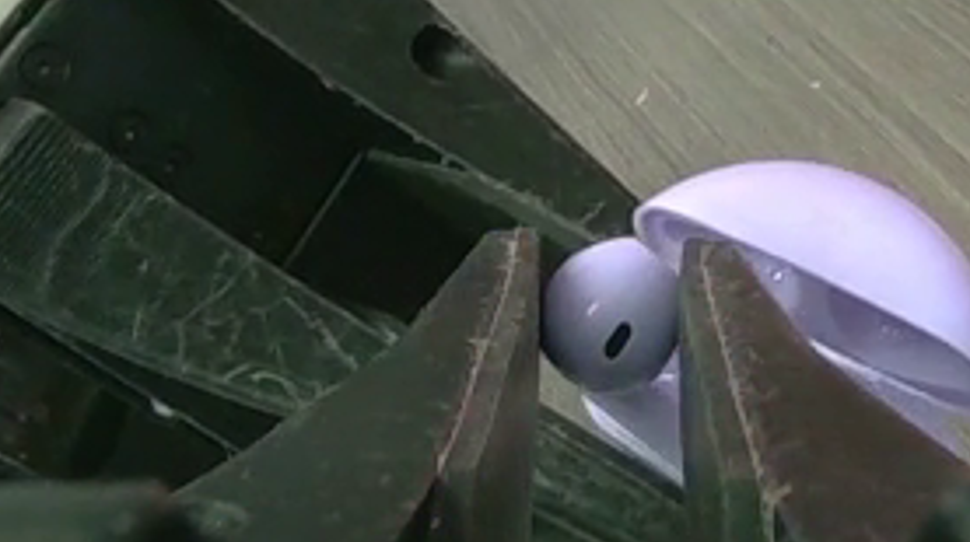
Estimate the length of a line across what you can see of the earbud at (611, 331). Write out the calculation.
True size ≈ 1.6 cm
Opposite edges: (611, 243), (611, 389)
Size in the image = 389 - 243 = 146 px
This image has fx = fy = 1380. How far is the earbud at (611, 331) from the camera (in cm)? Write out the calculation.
Distance = focal length · true size / size in the image = 1380 · 1.6 / 146 = 15.1 cm
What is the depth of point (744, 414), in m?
0.09
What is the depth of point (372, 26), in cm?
19.1
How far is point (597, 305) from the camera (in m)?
0.15
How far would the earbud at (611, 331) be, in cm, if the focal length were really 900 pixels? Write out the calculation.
Distance = focal length · true size / size in the image = 900 · 1.6 / 146 = 9.9 cm
